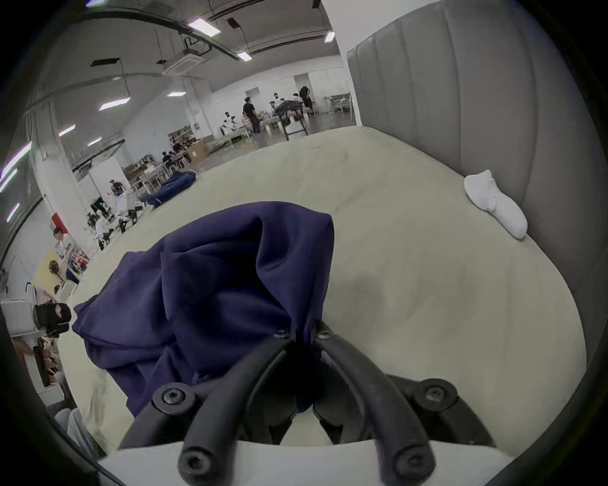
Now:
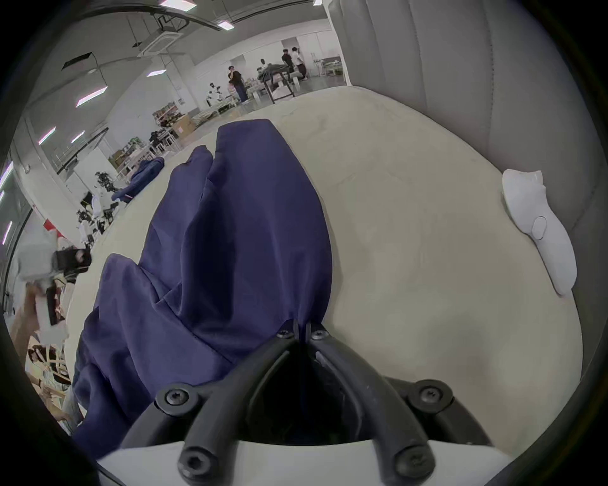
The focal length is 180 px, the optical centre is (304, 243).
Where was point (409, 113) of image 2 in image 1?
[407, 148]
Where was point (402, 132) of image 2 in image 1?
[401, 161]
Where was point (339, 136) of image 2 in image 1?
[359, 164]
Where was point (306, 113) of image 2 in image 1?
[330, 148]
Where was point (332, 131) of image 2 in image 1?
[354, 161]
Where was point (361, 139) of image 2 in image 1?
[374, 166]
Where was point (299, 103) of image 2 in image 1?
[321, 139]
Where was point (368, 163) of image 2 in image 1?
[379, 179]
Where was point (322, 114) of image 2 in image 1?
[343, 149]
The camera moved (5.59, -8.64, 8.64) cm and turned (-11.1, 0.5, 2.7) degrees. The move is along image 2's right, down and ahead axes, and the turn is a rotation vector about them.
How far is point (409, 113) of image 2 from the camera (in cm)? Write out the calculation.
Same point in image 1: (407, 148)
Lens distortion: too large to triangulate
Depth by eye ~ 25.0 cm
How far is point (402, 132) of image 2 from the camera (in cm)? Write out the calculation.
Same point in image 1: (401, 161)
Lens distortion: too large to triangulate
Depth by eye ~ 20.9 cm
